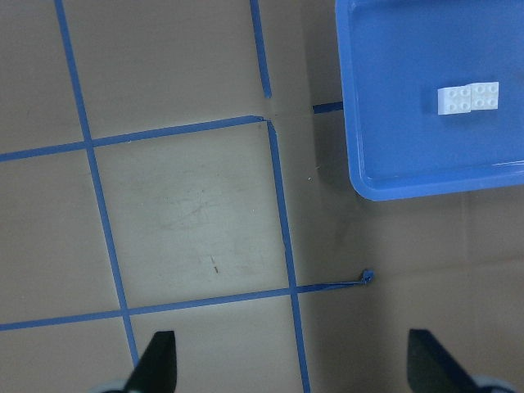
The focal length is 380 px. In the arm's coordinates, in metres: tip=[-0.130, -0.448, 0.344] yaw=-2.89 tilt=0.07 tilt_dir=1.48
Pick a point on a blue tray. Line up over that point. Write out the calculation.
Blue tray: at (404, 49)
Spot straight below the gripper: (279, 197)
Gap right in the picture ≈ 0.156 m
Gap up in the picture ≈ 0.186 m
Picture right, in the arm's axes = (cos(yaw), sin(yaw)) = (cos(-2.89), sin(-2.89)) = (-0.969, -0.249)
Picture up, in the arm's axes = (-sin(yaw), cos(yaw)) = (0.249, -0.969)
Move = gap right × picture right + gap up × picture up = 0.156 × (-0.969, -0.249) + 0.186 × (0.249, -0.969) = (-0.105, -0.219) m
Goal = tip + move = (-0.130, -0.448) + (-0.105, -0.219) = (-0.235, -0.667) m
Distance to move = √((-0.105)² + (-0.219)²) = 0.243 m
Already lined up (within 0.02 m)? 0.243 ≥ 0.02, so no
